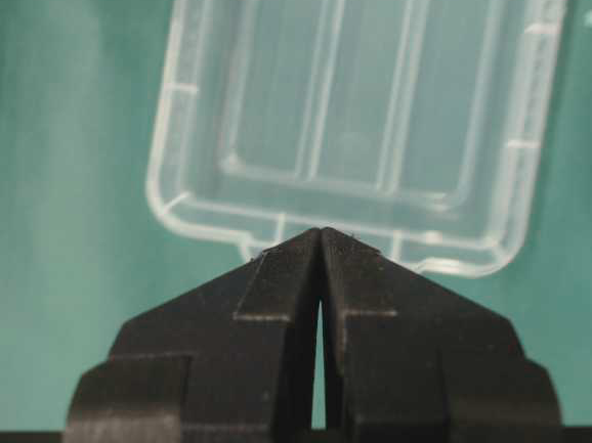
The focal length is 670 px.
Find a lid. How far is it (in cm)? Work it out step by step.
Position in the image: (355, 92)
Edges: (162, 86), (544, 115)
Apparent span = √((544 − 162)² + (115 − 86)²) = 383 px
Real span ≈ 19.1 cm
Depth = focal length × real span ÷ apparent span = 670 × 19.1 ÷ 383 = 33.4 cm
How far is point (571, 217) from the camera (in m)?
0.340
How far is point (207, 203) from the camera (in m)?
0.330
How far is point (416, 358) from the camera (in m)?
0.080
